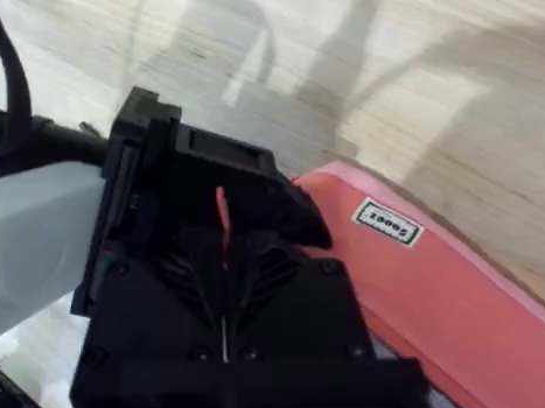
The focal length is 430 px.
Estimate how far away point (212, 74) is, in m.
0.324
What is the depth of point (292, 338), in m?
0.135
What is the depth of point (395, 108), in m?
0.274
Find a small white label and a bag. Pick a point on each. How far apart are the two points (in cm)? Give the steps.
Small white label: pixel (388, 222), depth ≈ 25.1 cm
Bag: pixel (449, 292), depth ≈ 23.4 cm
Difference in the image plane ≈ 4.7 cm
Depth difference = 25.1 − 23.4 = 1.7 cm
Straight-line distance = √(difference in the image plane² + depth difference²) = √(4.7² + 1.7²) = 5.0 cm
